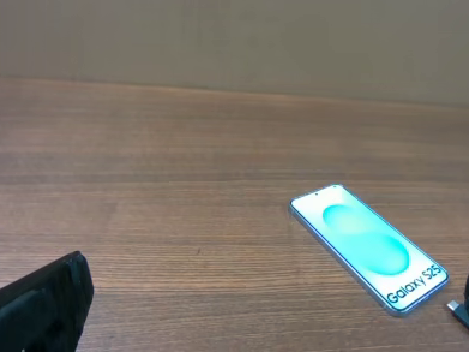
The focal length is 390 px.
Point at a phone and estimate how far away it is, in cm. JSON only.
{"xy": [395, 269], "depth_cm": 32.6}
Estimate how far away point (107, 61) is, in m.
0.568
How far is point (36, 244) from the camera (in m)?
0.309
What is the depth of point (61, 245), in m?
0.312
